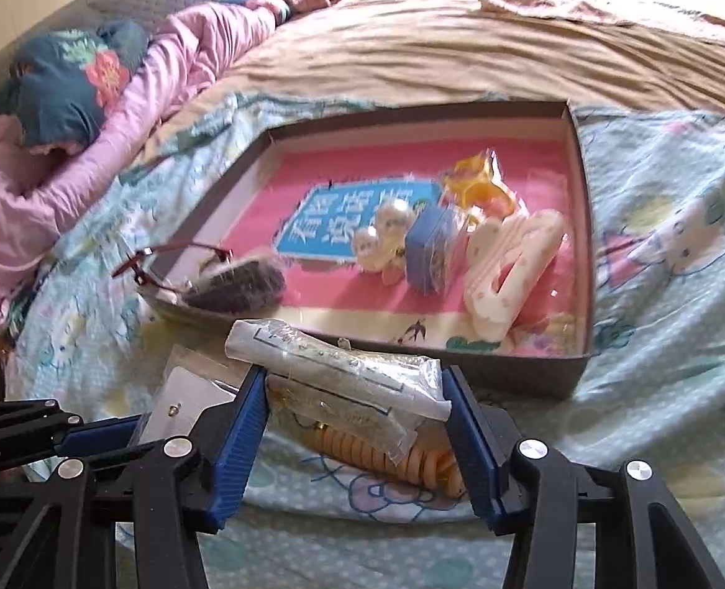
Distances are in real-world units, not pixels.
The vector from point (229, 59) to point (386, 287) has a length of 1010 mm.
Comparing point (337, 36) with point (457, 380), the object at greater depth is point (337, 36).
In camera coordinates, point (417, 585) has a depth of 123 mm.
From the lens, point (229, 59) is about 887 mm away.
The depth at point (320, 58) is 635 mm.
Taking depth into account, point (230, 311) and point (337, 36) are 772 mm apart.
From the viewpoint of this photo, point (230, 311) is 246 mm away.
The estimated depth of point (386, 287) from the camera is 233 mm.
